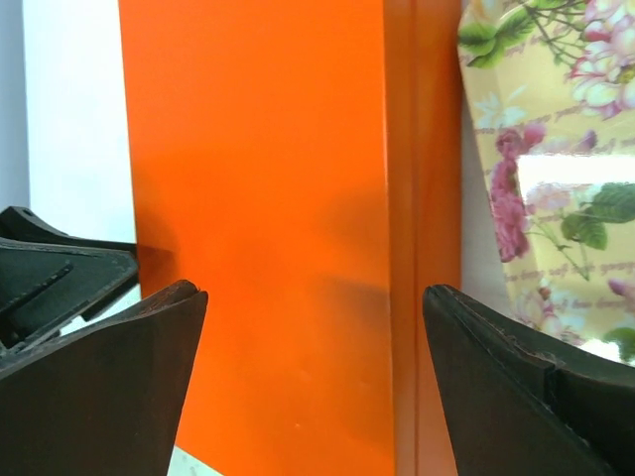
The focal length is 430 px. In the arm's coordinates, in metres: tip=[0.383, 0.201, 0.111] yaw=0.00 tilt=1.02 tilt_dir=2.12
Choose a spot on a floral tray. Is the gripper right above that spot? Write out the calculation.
Floral tray: at (605, 78)
Going straight down, the gripper lands at: (365, 279)
Gap right in the picture ≈ 0.072 m
Gap up in the picture ≈ 0.082 m
Picture right, in the arm's axes = (cos(yaw), sin(yaw)) = (cos(0.00), sin(0.00)) = (1.000, 0.000)
Picture up, in the arm's axes = (-sin(yaw), cos(yaw)) = (0.000, 1.000)
Move = gap right * picture right + gap up * picture up = 0.072 * (1.000, 0.000) + 0.082 * (0.000, 1.000) = (0.072, 0.082) m
Target = tip + move = (0.383, 0.201) + (0.072, 0.082) = (0.455, 0.283) m
Distance to move = sqrt(0.072^2 + 0.082^2) = 0.109 m
Lined up (within 0.02 m)? 0.109 >= 0.02, so no
